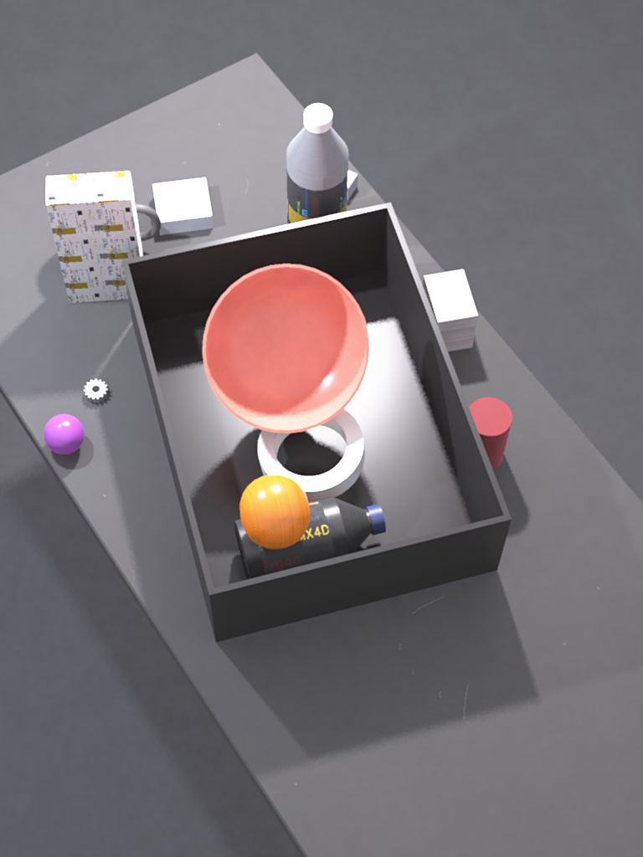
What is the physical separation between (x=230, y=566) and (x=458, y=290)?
0.395 meters

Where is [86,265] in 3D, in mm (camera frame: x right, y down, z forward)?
(-259, -180, 1635)

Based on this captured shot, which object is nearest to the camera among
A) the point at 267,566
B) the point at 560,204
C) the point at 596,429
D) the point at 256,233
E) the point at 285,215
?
the point at 267,566

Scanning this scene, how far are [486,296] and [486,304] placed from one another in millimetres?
16

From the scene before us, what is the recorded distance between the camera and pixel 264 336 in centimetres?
154.9

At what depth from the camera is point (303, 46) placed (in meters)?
2.846

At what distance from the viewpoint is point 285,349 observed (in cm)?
155.5

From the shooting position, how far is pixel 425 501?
61.82 inches

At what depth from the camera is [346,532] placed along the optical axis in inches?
58.42

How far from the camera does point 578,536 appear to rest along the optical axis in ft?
5.102

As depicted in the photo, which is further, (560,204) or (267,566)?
(560,204)

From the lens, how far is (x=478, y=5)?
2.906 metres

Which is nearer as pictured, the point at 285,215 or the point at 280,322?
the point at 280,322

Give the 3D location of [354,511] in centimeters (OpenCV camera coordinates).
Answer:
(3.4, 8.4, 150.2)

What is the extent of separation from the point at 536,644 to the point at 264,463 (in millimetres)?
332

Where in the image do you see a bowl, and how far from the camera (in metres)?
(285,348), 1.555 metres

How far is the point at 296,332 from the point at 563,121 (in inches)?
54.30

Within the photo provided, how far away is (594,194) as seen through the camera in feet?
8.777

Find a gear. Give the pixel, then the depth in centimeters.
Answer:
(94, 387), 163.1 centimeters
